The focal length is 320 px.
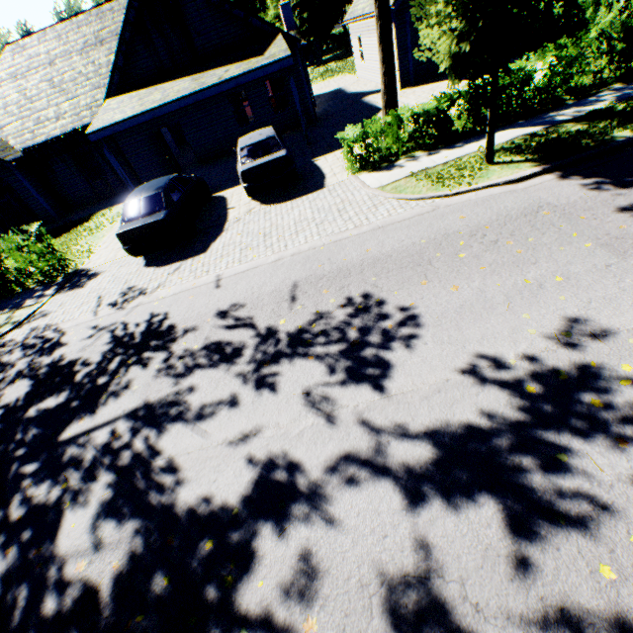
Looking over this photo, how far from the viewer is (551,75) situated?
899 centimetres

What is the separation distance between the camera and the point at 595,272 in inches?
185

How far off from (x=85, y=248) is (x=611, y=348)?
16.0m

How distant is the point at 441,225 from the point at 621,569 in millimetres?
5775

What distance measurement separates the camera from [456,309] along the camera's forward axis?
4934 mm

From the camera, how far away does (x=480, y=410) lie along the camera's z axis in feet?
12.2

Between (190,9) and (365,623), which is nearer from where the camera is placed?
(365,623)

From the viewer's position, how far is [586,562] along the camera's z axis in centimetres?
261

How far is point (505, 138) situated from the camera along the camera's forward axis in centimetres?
873

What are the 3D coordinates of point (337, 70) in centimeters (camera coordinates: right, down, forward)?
(215, -2487, 3203)

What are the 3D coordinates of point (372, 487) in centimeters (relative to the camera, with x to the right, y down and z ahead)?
(61, 186, 346)

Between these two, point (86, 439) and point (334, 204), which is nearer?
point (86, 439)

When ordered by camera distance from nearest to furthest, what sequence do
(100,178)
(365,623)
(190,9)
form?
(365,623), (190,9), (100,178)

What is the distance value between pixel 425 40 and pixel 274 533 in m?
9.04

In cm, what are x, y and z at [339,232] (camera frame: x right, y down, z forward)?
(56, -203, 768)

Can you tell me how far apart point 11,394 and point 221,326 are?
480 cm

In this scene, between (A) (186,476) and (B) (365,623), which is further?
(A) (186,476)

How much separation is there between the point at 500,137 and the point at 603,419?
8525mm

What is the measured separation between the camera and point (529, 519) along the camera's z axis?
290cm

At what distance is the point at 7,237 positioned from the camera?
9.91 metres

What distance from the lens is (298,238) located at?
26.5 feet

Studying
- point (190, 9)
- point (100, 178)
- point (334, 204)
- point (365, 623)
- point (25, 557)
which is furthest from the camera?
point (100, 178)

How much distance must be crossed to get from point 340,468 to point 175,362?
3.80 metres
